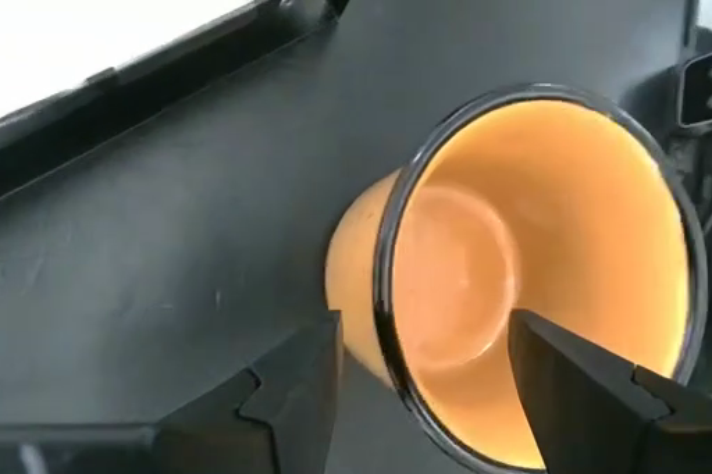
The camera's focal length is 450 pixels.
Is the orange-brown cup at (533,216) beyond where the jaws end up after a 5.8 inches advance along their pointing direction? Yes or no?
No.
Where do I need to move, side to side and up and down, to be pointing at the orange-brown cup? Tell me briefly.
2.0 inches right and 0.2 inches up, roughly.
